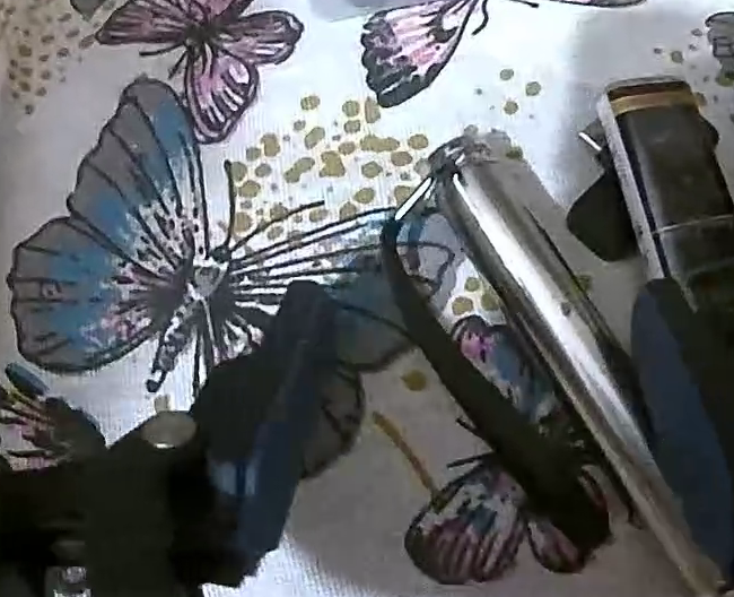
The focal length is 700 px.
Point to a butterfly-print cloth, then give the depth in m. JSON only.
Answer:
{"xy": [121, 23], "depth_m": 0.163}

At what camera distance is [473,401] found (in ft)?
0.428

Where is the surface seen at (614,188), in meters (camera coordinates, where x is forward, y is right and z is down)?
(0.144, 0.054, -0.023)

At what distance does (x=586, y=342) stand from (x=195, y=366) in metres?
0.074

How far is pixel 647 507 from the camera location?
0.376 feet

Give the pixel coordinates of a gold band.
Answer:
(654, 96)

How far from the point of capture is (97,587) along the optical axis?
0.210ft

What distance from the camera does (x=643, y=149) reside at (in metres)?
0.130

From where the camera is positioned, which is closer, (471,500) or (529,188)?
(471,500)

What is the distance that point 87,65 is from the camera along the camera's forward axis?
15.9cm

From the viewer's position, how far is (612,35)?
159mm

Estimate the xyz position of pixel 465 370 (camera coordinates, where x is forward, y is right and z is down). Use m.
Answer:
(0.133, 0.019, 0.014)

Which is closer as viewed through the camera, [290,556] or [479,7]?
[290,556]

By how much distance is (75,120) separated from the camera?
15.3 cm

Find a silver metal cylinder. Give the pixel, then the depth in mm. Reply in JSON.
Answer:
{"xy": [549, 353], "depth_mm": 127}

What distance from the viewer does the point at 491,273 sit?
0.436 feet

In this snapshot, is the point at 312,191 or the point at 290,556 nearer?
the point at 290,556

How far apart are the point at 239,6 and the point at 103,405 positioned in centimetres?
10.2

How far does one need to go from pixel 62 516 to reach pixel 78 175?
9.2 cm

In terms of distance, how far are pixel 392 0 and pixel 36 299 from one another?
0.360 ft
